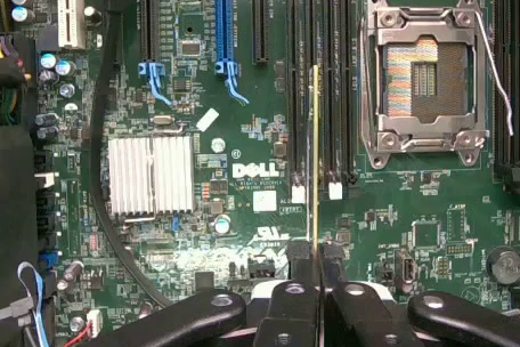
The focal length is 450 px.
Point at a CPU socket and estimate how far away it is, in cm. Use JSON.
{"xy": [423, 81], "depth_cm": 26.3}
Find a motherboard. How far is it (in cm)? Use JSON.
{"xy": [340, 67], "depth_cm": 25.8}
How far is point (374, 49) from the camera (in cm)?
25.9
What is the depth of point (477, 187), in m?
0.271
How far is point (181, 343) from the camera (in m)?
0.088
